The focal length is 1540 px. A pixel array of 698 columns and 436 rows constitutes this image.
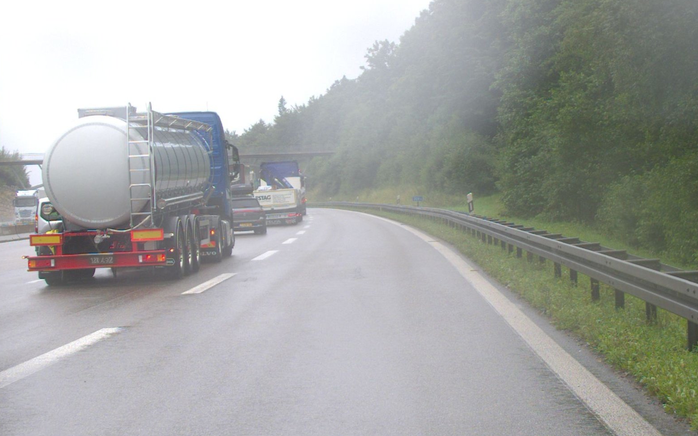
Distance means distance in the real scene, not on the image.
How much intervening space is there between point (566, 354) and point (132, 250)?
16.7 meters

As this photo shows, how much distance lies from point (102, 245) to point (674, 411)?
19.7 meters

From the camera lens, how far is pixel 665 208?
41117 mm

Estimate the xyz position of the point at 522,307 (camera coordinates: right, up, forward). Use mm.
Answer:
(2135, -1093, 18921)

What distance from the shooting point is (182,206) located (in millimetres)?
31221

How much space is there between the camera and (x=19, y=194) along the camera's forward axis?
2672 cm

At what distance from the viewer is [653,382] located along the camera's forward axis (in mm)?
11397

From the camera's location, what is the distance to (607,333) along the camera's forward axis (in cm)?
1412

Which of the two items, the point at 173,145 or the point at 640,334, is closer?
the point at 640,334

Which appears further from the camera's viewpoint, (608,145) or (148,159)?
(608,145)

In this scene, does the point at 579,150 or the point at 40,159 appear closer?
the point at 40,159

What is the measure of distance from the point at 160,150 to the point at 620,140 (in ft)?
108

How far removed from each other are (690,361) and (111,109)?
17118 mm

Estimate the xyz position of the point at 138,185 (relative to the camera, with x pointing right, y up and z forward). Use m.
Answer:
(-3.67, 0.57, 26.82)

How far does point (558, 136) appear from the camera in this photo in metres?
63.1

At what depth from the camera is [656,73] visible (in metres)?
39.1

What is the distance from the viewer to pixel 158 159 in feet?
87.7

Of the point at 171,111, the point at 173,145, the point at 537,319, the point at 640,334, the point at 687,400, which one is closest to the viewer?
the point at 687,400

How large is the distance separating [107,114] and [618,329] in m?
14.6

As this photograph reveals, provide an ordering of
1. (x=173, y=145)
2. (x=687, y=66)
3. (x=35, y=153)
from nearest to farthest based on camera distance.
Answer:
(x=35, y=153), (x=173, y=145), (x=687, y=66)

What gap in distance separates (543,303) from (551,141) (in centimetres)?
4658

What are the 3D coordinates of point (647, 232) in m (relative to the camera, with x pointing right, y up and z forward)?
(8.07, -0.40, 41.74)

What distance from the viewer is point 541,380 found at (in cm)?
1229
